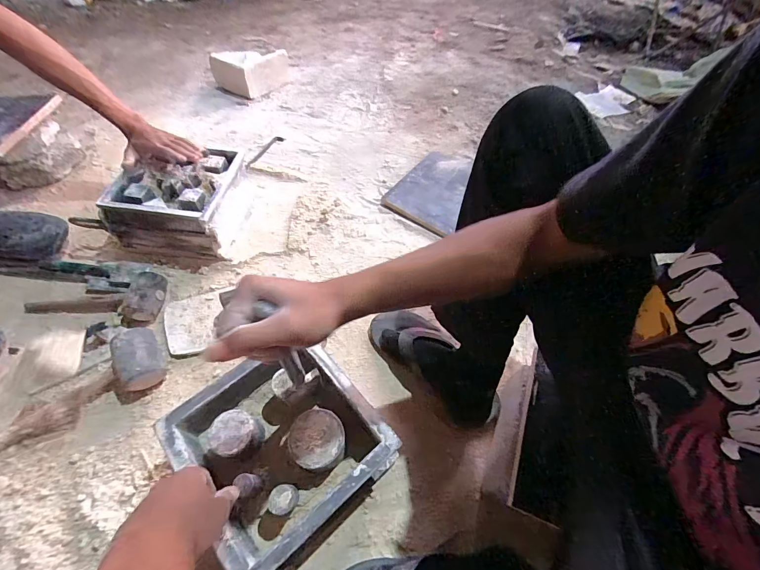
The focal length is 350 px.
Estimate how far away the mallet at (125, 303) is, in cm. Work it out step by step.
Edges: (24, 303), (165, 302)
True size: about 26.9 cm
Size in the image = sqrt((165 - 24)^2 + (303 - 302)^2) = 141 px
Depth = focal length * true size / size in the image = 350 * 26.9 / 141 = 66.8 cm
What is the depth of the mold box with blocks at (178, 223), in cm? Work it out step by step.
Edges: (96, 204), (249, 204)
True size: about 33.7 cm
Size in the image = 249 - 96 = 153 px
Depth = focal length * true size / size in the image = 350 * 33.7 / 153 = 77.1 cm
